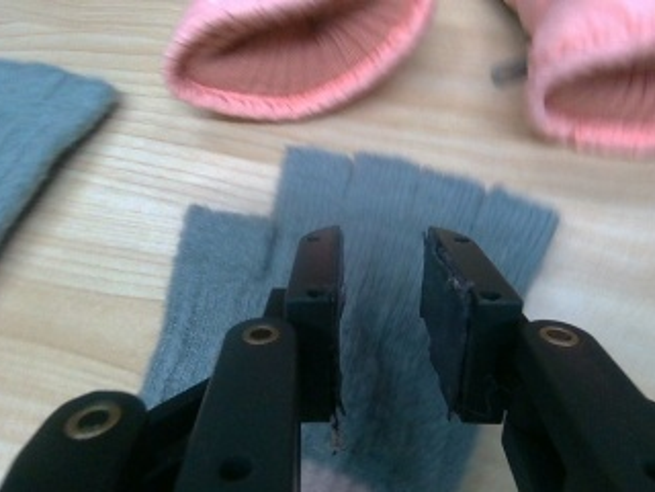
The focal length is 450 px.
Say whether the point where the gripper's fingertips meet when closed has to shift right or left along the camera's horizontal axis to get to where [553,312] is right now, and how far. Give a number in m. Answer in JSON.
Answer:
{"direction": "right", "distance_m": 0.059}

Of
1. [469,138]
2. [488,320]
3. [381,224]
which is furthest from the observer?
[469,138]

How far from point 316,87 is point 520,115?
8.1 cm

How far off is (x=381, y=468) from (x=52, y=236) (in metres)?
0.137

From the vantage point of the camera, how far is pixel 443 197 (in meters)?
0.151

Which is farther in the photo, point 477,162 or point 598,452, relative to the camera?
point 477,162

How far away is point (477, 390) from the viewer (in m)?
0.077

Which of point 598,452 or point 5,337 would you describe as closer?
point 598,452

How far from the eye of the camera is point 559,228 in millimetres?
150

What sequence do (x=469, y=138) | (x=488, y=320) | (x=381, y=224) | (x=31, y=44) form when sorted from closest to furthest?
(x=488, y=320) < (x=381, y=224) < (x=469, y=138) < (x=31, y=44)

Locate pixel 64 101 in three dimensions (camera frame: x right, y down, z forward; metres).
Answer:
(-0.104, -0.057, 0.178)

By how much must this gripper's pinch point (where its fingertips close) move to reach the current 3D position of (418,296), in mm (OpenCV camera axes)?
(14, 8, 13)

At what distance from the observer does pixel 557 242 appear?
0.487ft

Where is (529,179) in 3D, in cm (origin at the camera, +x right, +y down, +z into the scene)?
(7.4, -2.4, 16.0)

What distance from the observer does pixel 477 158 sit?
165 millimetres

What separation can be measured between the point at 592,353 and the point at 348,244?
3.32 inches

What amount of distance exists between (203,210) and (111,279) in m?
0.039

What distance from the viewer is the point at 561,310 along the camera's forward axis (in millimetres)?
138

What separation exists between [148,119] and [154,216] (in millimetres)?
48

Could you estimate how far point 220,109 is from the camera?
170 millimetres

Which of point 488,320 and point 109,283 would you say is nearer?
point 488,320

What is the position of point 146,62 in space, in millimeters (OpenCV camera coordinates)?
(-81, -82, 201)

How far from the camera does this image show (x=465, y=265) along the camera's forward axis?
0.086 m

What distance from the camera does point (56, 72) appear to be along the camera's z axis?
186mm

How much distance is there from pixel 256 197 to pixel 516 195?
0.301 ft

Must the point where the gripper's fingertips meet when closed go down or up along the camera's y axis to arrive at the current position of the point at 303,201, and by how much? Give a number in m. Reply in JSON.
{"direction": "up", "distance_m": 0.022}

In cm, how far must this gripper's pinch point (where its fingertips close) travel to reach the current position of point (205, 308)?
5.3
